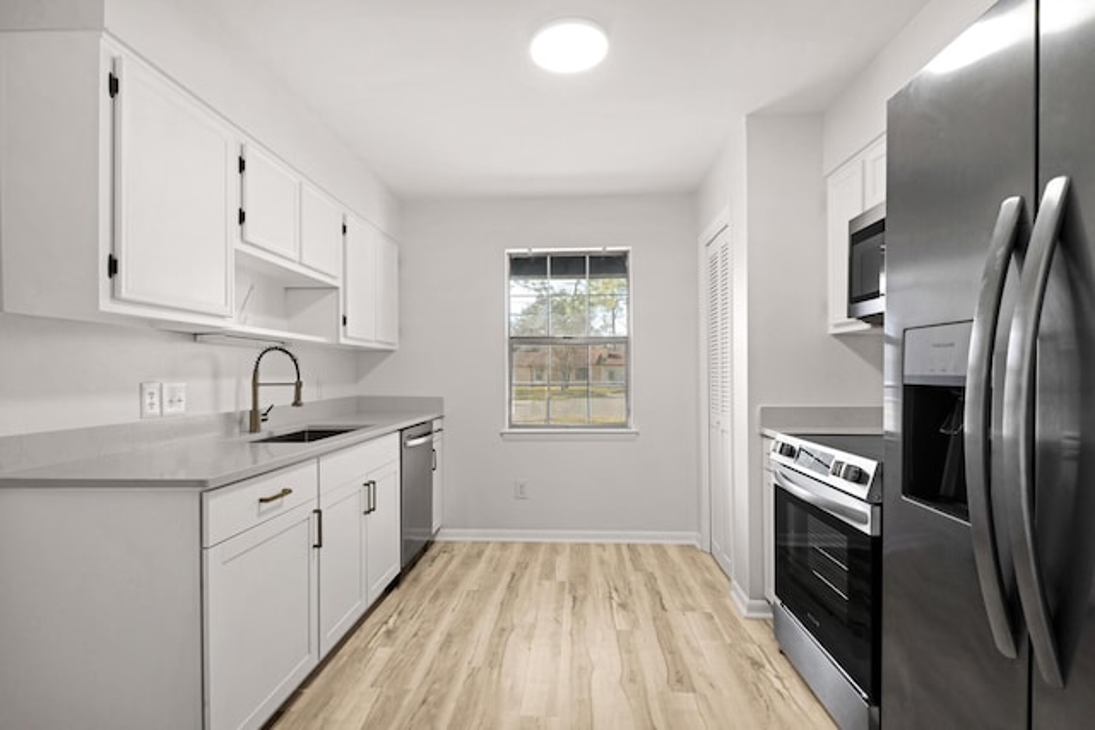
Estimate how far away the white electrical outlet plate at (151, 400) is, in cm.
224.4
